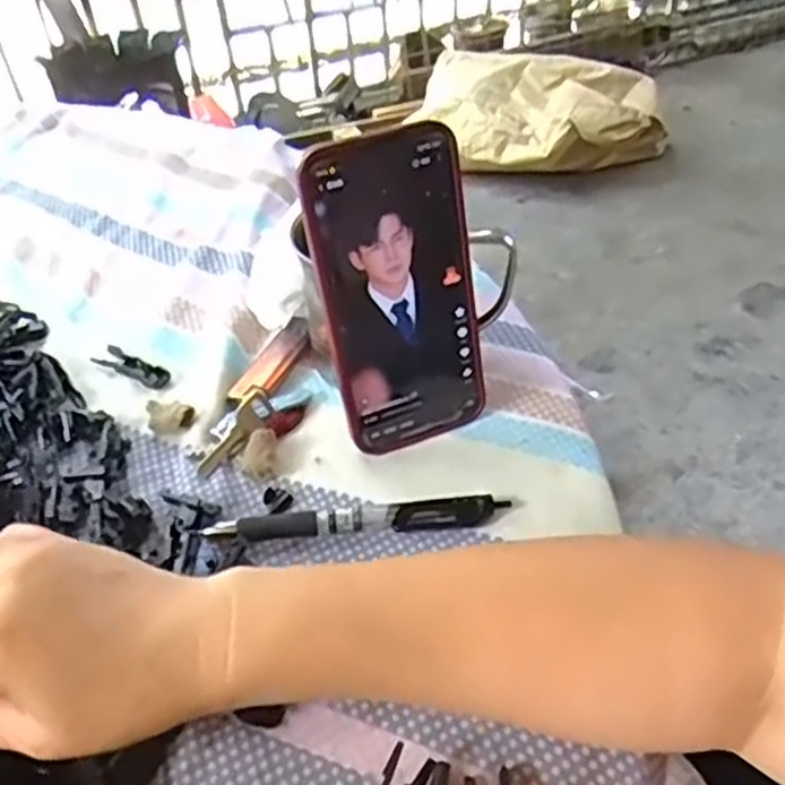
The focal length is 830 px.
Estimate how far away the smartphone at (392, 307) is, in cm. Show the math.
Edges: (372, 133), (423, 439)
Actual size parallel to the image plane: about 15.1 cm
Size in the image = sqrt((423 - 372)^2 + (439 - 133)^2) = 310 px
Depth = focal length * actual size / size in the image = 830 * 15.1 / 310 = 40.4 cm
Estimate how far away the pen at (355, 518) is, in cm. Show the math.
Edges: (198, 533), (508, 508)
Actual size parallel to the image plane: about 14.9 cm
Size in the image = sqrt((508 - 198)^2 + (533 - 508)^2) = 311 px
Depth = focal length * actual size / size in the image = 830 * 14.9 / 311 = 39.8 cm
